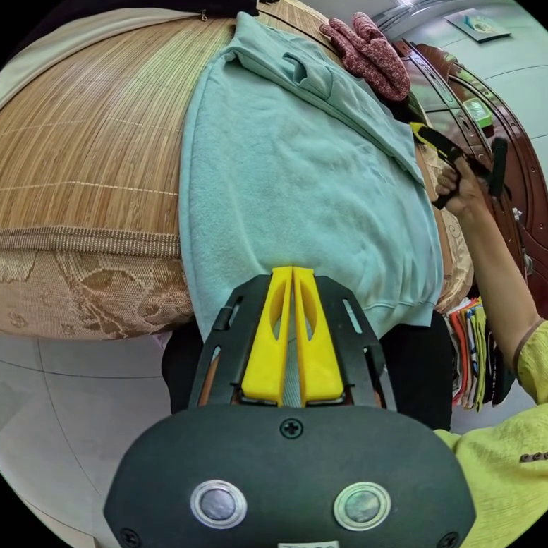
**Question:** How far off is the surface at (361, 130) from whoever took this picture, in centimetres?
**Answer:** 33 centimetres

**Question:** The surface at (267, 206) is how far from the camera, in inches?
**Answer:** 7 inches

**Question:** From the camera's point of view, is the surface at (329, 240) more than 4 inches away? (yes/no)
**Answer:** Yes

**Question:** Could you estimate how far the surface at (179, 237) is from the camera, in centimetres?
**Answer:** 15 centimetres

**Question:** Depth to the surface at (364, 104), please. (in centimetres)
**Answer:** 34 centimetres

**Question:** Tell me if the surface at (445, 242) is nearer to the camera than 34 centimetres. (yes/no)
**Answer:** No

